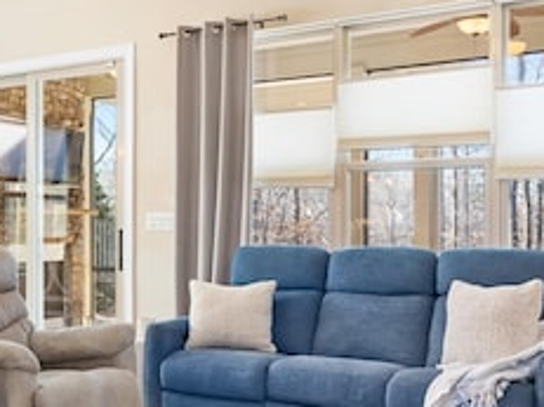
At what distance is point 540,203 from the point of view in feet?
16.8

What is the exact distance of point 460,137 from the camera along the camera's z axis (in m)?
5.24

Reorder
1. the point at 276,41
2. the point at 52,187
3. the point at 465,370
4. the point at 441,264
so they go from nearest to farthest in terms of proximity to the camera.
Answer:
the point at 465,370
the point at 441,264
the point at 276,41
the point at 52,187

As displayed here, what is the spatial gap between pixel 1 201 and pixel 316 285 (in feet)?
10.3

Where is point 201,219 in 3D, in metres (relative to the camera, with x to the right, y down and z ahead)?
(-0.46, 0.11, 5.66)

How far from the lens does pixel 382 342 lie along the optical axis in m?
4.67

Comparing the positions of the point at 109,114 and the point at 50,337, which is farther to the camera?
the point at 109,114

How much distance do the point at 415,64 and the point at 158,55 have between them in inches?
68.7

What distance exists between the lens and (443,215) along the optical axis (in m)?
5.34

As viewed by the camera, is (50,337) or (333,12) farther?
(333,12)

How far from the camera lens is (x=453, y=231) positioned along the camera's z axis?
5311 mm

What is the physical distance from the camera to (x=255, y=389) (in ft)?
14.4

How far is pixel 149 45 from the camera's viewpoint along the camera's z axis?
615 cm

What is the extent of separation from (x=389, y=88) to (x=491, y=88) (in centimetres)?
56

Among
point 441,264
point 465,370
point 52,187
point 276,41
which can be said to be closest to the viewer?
point 465,370

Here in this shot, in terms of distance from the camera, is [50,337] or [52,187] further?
[52,187]

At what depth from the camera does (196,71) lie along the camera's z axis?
583 centimetres

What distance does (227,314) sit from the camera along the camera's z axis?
482 cm

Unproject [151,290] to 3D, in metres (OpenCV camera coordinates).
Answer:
(-0.83, 0.60, 6.09)

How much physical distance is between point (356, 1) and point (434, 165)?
1.09 metres

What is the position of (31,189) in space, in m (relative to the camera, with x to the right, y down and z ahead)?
(-1.91, -0.12, 6.86)

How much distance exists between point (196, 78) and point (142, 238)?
1178 millimetres

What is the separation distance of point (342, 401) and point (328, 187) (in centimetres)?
169
